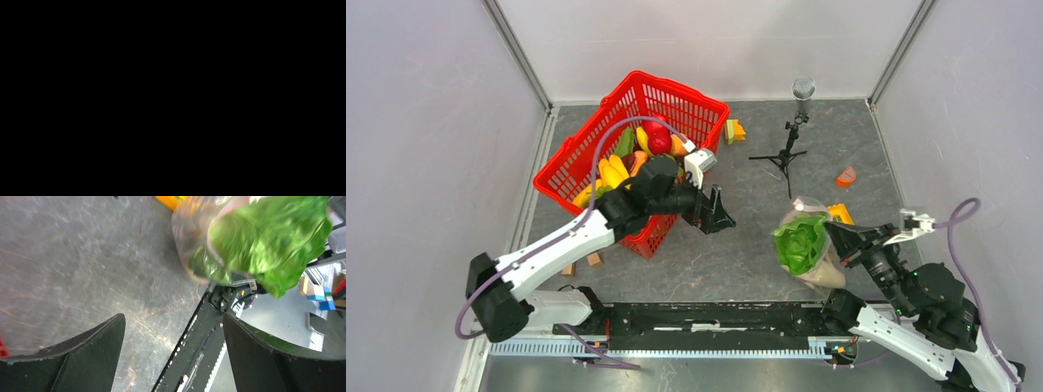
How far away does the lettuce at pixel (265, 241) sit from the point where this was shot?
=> 196 millimetres
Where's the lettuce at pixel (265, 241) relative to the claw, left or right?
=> right
